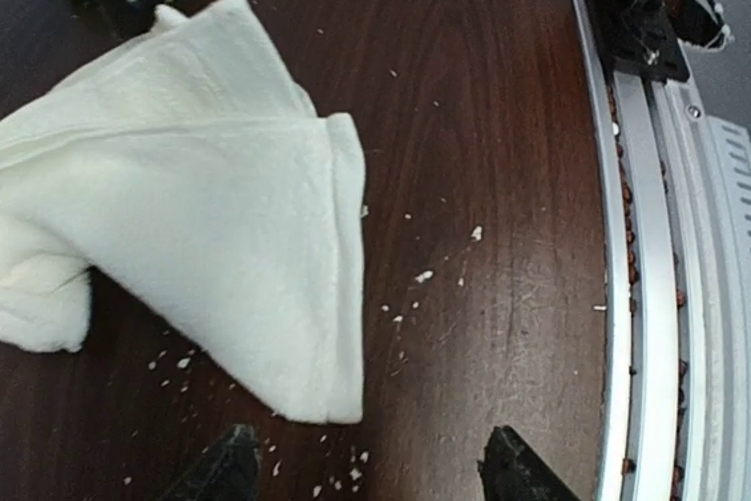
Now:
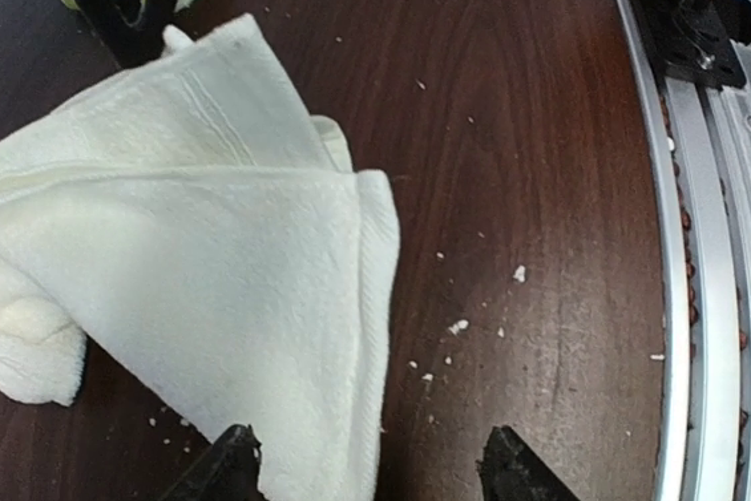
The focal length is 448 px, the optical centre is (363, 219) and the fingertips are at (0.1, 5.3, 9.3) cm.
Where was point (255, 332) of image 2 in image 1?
[249, 253]
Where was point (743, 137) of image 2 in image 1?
[684, 124]
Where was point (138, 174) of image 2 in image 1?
[142, 129]
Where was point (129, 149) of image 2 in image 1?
[133, 110]
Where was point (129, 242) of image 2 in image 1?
[136, 187]
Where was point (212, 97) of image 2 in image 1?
[208, 60]
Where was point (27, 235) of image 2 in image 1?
[42, 189]
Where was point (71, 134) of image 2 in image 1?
[79, 101]
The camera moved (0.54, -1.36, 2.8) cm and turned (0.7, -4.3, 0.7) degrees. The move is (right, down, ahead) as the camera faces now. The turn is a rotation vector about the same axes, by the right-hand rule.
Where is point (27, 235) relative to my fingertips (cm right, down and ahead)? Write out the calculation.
Match in image 1: (42, 189)
Lens distortion: too large to triangulate
Depth ≈ 12.7 cm
Right of the camera ≈ -11.8 cm
Down from the camera ≈ 0.6 cm
From the fingertips = (right, down, depth) − fingertips = (-11.8, 0.6, 12.7) − (0.1, 5.3, 9.3) = (-11.9, -4.7, 3.4) cm
If I closed now, would that point be between the fingertips? no
